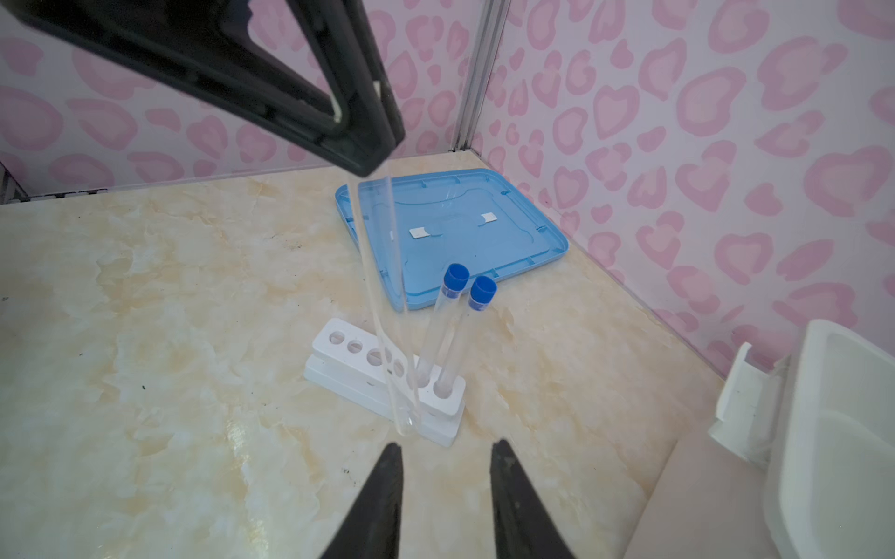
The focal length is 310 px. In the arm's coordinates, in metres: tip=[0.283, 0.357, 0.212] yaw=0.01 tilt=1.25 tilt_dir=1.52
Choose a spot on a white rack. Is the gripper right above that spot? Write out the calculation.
White rack: at (333, 376)
Where the gripper would land: (387, 549)
Offset right in the picture ≈ -0.067 m
Offset up in the picture ≈ 0.119 m
Picture right, in the arm's axes = (cos(yaw), sin(yaw)) = (cos(0.01), sin(0.01)) = (1.000, 0.010)
Picture up, in the arm's axes = (-sin(yaw), cos(yaw)) = (-0.010, 1.000)
Move = offset right × picture right + offset up × picture up = -0.067 × (1.000, 0.010) + 0.119 × (-0.010, 1.000) = (-0.068, 0.118) m
Target = tip + move = (0.283, 0.357) + (-0.068, 0.118) = (0.215, 0.475) m
Distance to move = √((-0.068)² + 0.118²) = 0.136 m
Lined up (within 0.02 m)? 0.136 ≥ 0.02, so no
